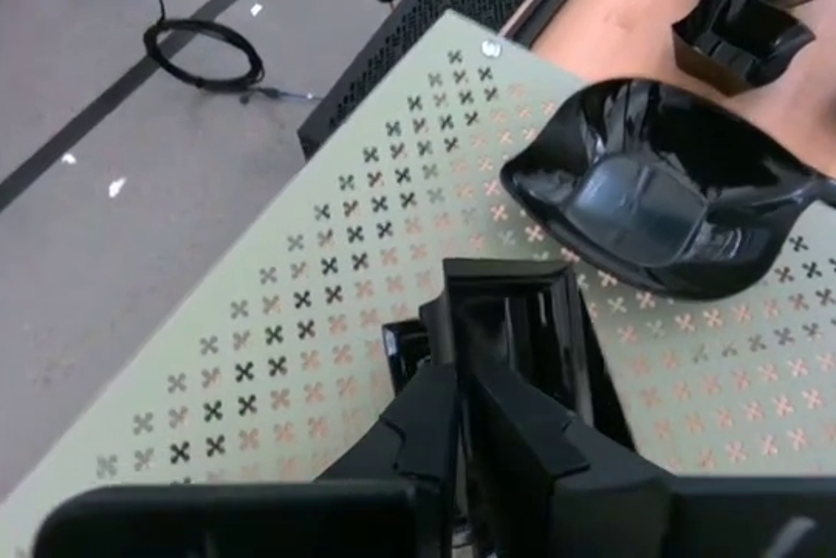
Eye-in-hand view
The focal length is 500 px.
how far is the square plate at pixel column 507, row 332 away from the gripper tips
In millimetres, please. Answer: Around 19 mm.
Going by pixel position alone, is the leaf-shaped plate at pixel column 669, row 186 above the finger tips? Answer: Yes.
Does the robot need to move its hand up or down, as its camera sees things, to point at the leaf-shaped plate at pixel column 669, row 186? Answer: Up.
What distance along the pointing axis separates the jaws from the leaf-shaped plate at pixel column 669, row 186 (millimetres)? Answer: Around 81 mm.
